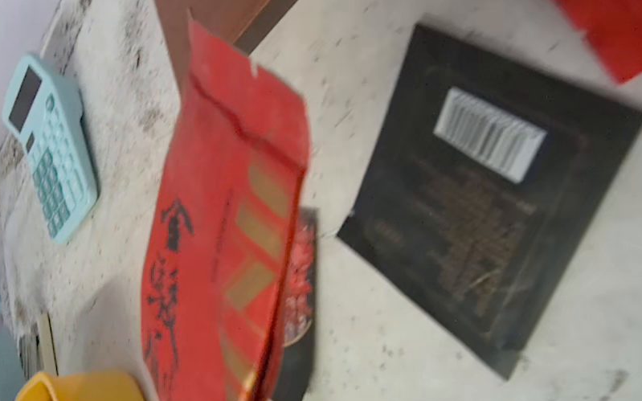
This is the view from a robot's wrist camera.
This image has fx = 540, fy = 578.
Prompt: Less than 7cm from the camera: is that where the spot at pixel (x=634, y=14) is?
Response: no

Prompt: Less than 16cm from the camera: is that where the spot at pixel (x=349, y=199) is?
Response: no

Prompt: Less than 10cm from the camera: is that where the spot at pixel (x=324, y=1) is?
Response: no

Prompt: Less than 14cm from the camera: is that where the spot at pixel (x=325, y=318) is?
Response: no

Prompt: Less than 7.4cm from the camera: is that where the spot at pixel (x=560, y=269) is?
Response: no

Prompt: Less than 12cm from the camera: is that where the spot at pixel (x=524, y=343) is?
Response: no

